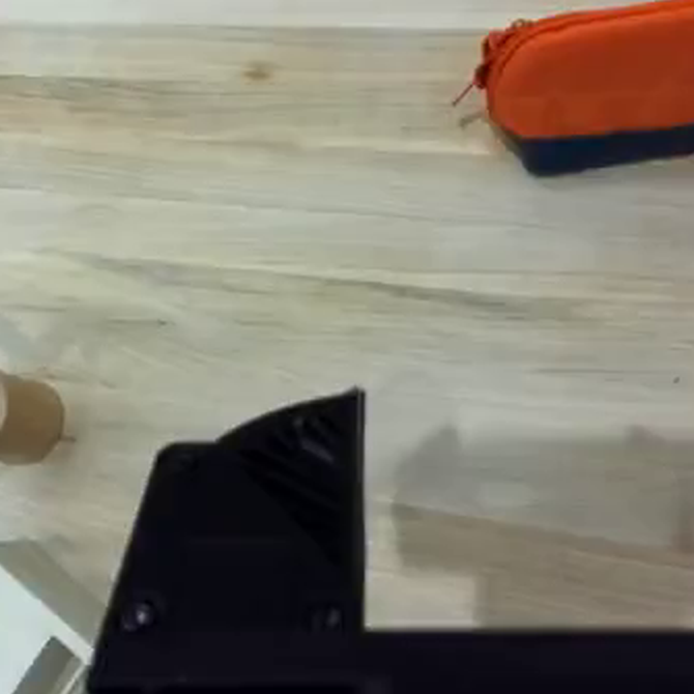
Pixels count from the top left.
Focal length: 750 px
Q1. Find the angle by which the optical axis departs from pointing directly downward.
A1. 21°

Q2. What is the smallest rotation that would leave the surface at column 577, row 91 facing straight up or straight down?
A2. 66°

